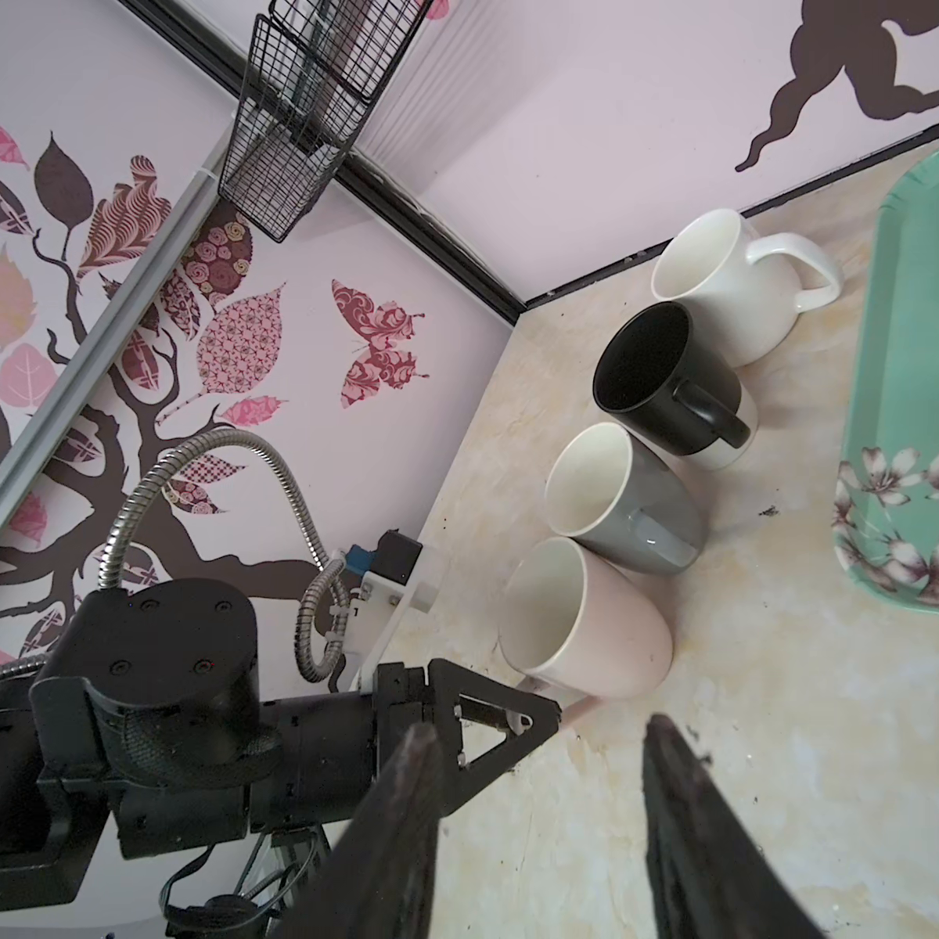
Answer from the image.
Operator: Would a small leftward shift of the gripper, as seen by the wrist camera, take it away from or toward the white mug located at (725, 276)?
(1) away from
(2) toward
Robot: 1
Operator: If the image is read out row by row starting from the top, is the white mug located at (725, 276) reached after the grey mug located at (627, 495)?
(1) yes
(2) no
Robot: 2
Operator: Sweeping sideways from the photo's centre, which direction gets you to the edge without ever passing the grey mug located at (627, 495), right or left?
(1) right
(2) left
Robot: 2
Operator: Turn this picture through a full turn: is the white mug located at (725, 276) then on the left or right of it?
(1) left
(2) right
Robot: 2
